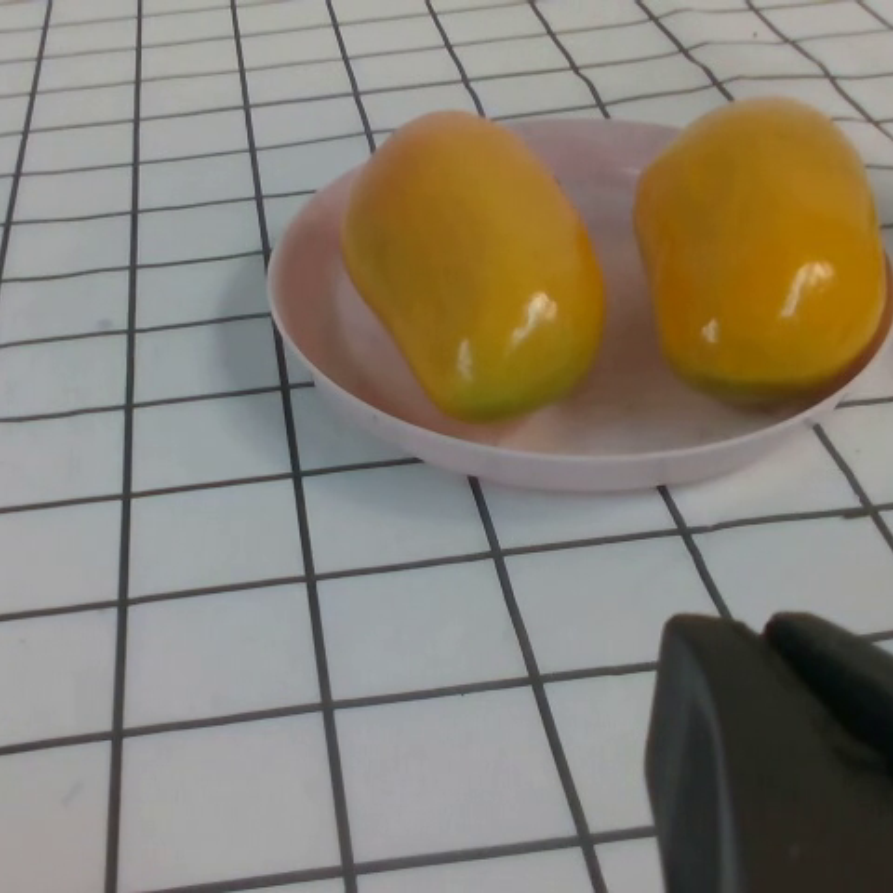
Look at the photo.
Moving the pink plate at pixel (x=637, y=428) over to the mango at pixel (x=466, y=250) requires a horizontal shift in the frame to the left.
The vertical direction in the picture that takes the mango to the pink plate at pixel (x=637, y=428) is down.
